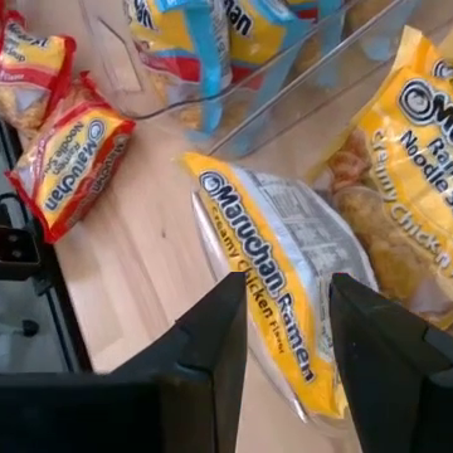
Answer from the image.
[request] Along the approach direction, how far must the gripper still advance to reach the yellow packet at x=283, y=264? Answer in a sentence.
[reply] I'd say 7.1 cm.
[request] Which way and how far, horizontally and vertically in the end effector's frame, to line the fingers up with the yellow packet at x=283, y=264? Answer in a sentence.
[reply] You'd move 0.2 cm right and 2.5 cm down.
